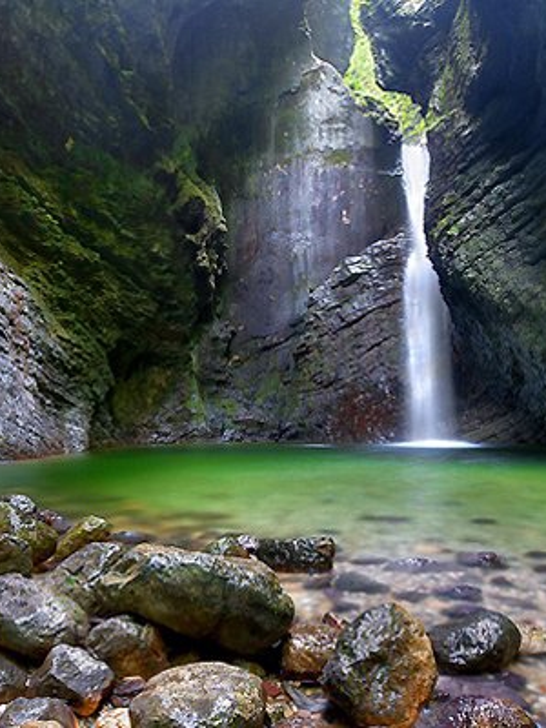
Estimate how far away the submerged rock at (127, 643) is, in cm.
273.6
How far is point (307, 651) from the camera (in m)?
2.809
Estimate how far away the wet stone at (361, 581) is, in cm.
384.8
